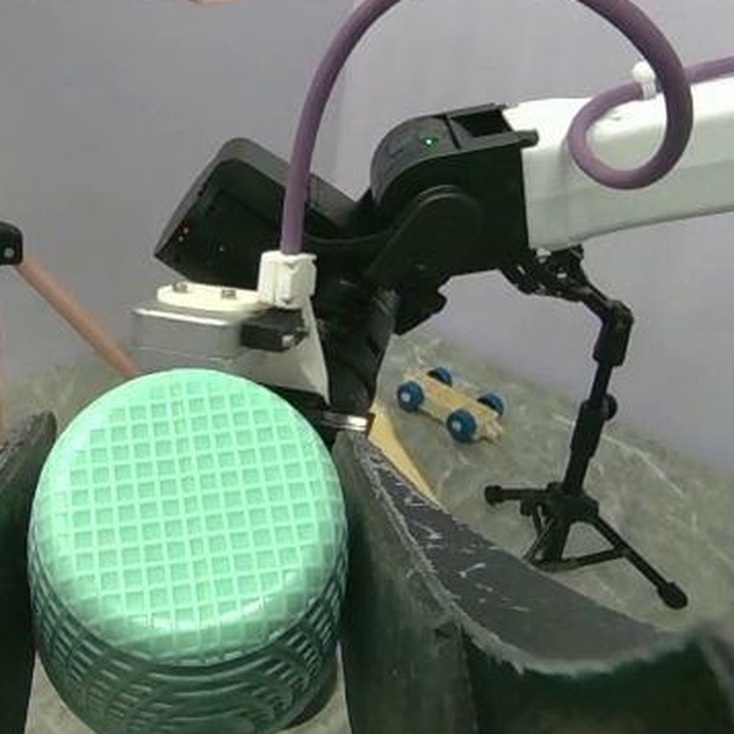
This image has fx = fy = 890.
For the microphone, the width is 0.043 meters.
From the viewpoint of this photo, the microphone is 0.100 meters away.
